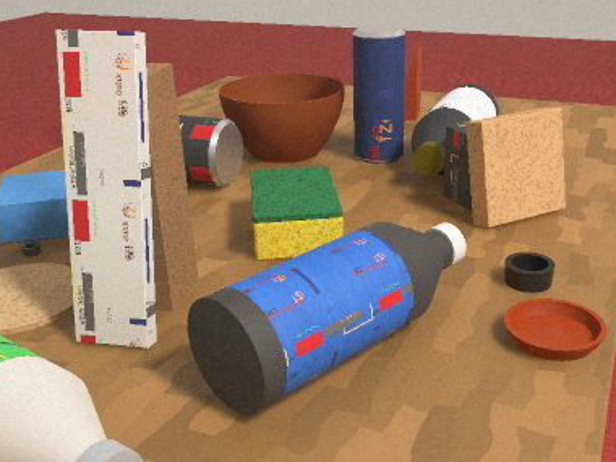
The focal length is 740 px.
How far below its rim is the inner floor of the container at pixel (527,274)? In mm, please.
13
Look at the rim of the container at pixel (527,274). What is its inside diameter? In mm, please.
27
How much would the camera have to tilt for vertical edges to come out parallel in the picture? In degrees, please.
24
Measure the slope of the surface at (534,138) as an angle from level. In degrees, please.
78
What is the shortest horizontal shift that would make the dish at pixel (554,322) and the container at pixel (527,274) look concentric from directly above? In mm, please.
76
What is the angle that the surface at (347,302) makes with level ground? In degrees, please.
59
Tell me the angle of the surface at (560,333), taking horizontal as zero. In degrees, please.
0
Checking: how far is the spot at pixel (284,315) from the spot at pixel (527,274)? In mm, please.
207
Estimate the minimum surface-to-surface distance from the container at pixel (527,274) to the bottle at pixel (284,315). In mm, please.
36
